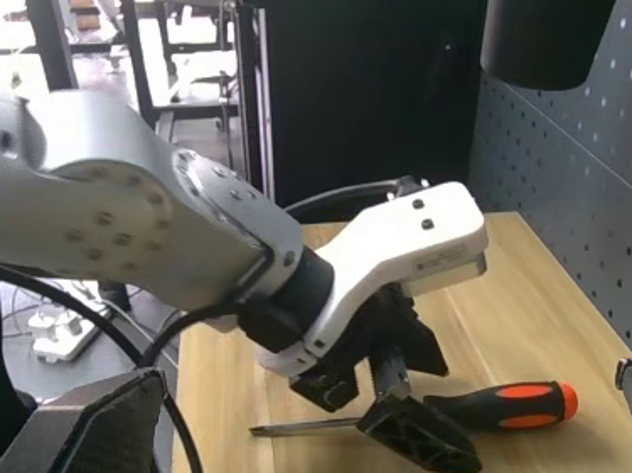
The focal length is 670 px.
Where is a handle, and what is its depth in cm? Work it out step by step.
Location: (518, 406)
Endpoints: (500, 386), (500, 428)
Size in pixels = 428 - 386 = 42 px
Physical size ≈ 2.2 cm
Depth = focal length * physical size / size in pixels = 670 * 2.2 / 42 = 35.1 cm
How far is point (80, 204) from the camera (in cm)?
22.9
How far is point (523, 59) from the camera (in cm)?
35.0
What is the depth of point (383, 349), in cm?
31.2
